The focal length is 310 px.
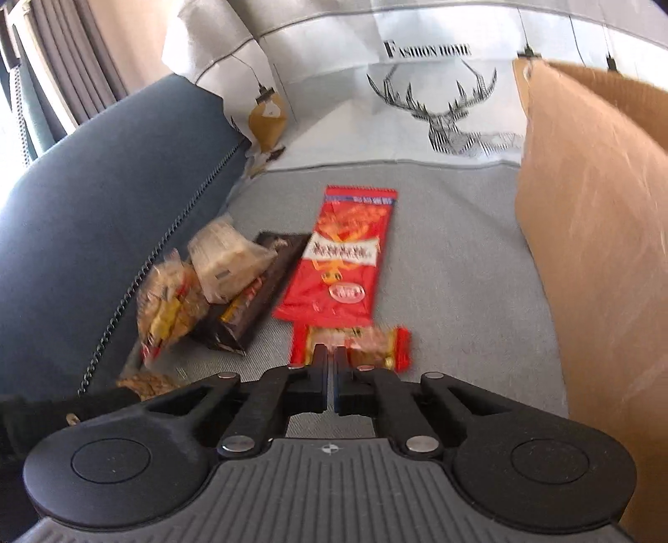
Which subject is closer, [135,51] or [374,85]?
[374,85]

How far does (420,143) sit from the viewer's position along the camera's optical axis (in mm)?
329

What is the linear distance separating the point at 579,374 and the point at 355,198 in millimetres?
218

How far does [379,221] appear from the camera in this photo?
9.50 inches

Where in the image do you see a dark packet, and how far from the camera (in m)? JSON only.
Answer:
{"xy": [250, 288], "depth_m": 0.210}

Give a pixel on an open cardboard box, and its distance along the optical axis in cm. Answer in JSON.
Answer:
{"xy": [593, 217], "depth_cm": 10.5}

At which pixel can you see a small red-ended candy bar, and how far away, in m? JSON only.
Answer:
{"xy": [367, 340], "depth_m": 0.173}

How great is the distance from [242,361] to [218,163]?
0.260m

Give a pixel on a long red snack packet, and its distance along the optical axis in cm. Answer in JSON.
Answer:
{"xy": [342, 259], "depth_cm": 22.3}

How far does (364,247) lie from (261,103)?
0.273m

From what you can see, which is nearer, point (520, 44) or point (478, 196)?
point (478, 196)

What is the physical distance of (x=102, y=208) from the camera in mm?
191

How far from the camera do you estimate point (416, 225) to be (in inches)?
9.40

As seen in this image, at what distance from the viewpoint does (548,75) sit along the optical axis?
11.6 cm

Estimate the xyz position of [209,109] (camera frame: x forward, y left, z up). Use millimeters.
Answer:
(318, 147, 206)

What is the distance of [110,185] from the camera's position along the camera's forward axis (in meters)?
0.200

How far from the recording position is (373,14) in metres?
0.318

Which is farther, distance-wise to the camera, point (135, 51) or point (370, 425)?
point (135, 51)

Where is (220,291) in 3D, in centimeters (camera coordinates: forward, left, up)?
(18.9, 7.0, -0.7)

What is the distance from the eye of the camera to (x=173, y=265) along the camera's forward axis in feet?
0.632

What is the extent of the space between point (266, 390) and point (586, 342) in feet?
0.487
